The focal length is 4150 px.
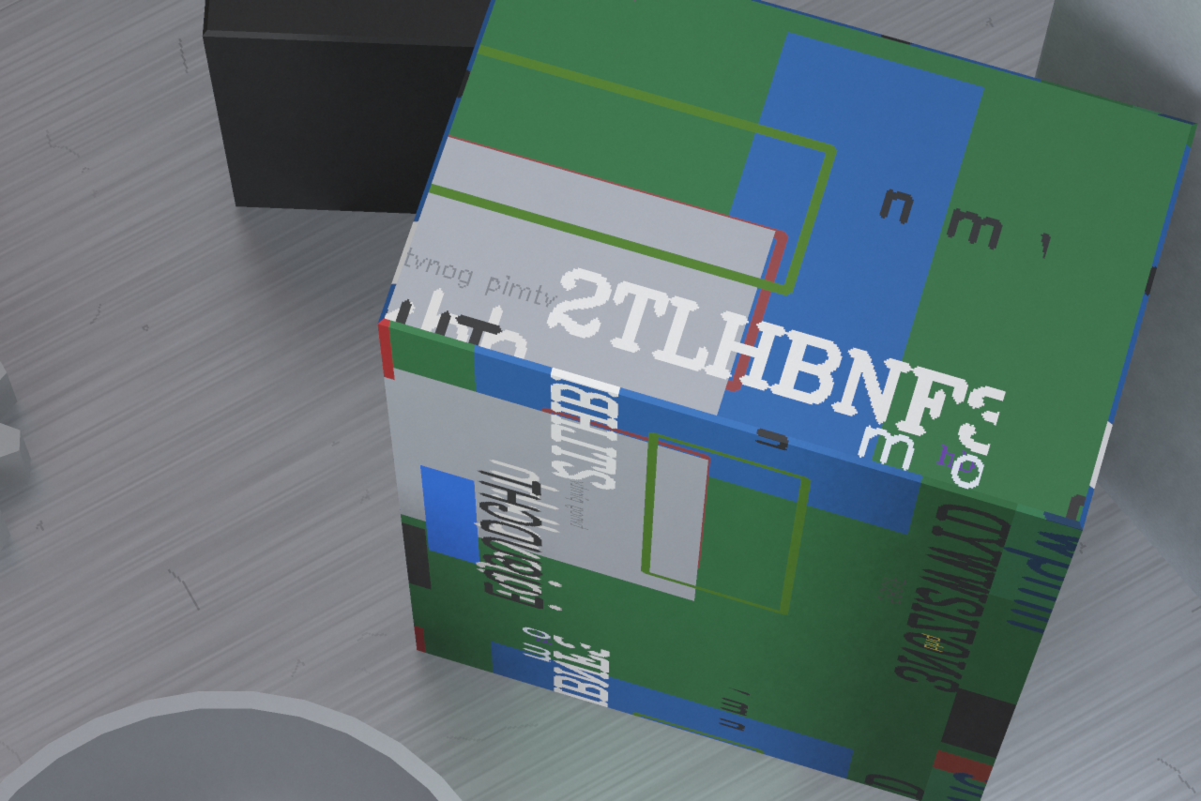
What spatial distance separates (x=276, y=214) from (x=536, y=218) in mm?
183

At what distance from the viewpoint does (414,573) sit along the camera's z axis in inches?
27.08

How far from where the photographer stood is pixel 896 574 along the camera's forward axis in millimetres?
612

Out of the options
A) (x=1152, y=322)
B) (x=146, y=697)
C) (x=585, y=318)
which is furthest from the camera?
(x=146, y=697)

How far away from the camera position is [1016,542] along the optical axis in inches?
22.95

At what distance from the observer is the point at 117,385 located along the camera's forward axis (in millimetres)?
749

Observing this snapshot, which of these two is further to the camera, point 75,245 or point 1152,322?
point 75,245

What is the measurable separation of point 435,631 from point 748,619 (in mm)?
81

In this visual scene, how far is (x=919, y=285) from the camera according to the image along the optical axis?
1.907 ft

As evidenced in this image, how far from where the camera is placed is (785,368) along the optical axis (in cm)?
57.7

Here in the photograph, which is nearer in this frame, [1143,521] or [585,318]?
[585,318]

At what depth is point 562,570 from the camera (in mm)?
661

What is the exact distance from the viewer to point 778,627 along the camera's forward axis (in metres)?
0.65

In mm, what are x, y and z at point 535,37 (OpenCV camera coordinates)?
(-9, -52, 594)

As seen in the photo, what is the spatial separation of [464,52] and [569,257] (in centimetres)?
11.8

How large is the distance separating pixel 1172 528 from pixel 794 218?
0.17 m

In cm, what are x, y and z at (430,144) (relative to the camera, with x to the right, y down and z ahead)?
(-3.0, -4.5, 72.9)
